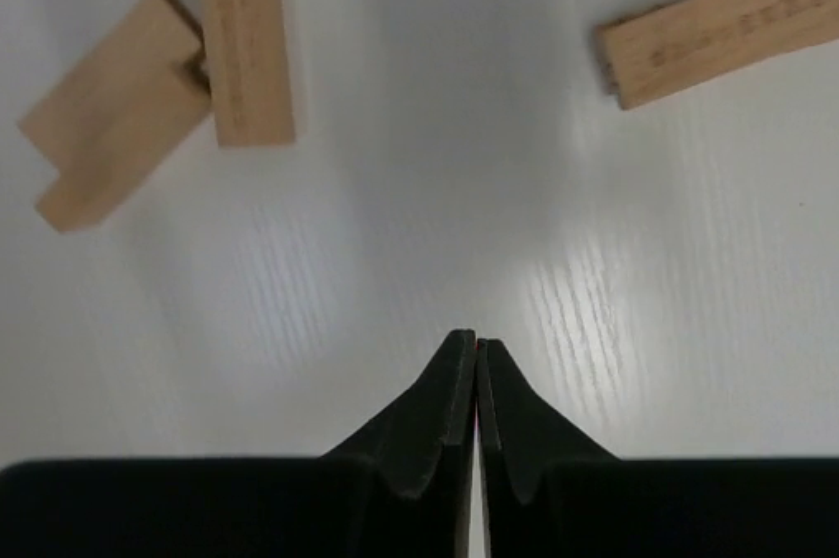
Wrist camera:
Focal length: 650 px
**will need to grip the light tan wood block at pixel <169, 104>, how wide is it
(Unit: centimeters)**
2.2

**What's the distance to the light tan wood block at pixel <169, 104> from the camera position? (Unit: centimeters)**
22.3

